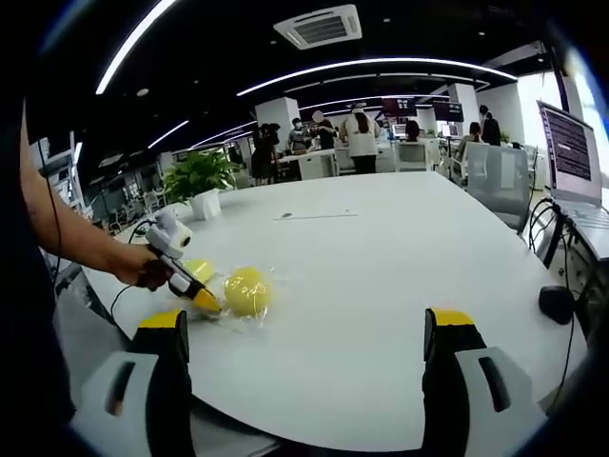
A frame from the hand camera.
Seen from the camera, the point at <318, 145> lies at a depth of 407.5 cm.
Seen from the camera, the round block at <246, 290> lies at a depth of 30.1 cm.
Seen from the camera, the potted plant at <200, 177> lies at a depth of 76.8 cm.
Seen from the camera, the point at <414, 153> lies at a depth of 211.1 cm.
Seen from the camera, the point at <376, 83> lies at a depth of 454.5 cm.
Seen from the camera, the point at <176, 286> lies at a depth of 26.4 cm.
